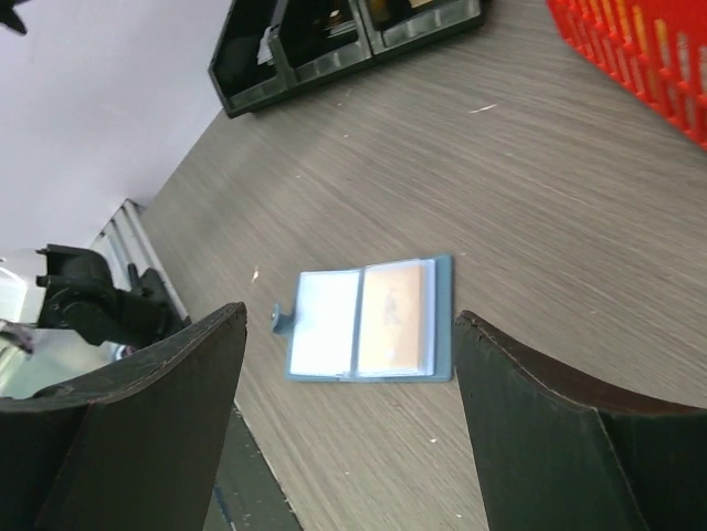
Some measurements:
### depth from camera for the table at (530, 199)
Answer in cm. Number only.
33.9

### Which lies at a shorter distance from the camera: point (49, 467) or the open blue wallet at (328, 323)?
point (49, 467)

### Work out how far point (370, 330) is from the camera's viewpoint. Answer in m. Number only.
0.359

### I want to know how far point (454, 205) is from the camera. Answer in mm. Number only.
376

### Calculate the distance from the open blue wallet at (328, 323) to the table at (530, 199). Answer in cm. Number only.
19.6

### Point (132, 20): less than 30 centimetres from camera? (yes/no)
No.

